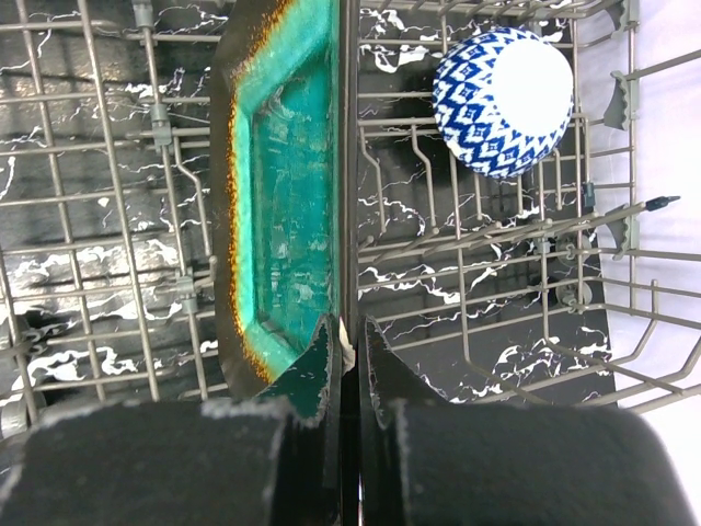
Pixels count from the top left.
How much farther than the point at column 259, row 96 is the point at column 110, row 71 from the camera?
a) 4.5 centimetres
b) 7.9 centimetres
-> b
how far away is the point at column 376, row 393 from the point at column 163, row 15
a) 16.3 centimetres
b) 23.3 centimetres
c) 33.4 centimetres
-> c
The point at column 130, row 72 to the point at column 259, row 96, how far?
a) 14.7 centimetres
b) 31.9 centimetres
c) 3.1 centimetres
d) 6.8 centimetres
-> a
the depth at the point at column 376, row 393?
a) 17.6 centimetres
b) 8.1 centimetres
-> b
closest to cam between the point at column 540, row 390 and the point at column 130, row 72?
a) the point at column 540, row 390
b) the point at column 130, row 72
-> b
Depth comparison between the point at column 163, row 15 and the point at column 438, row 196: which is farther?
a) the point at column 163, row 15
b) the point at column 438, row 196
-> b
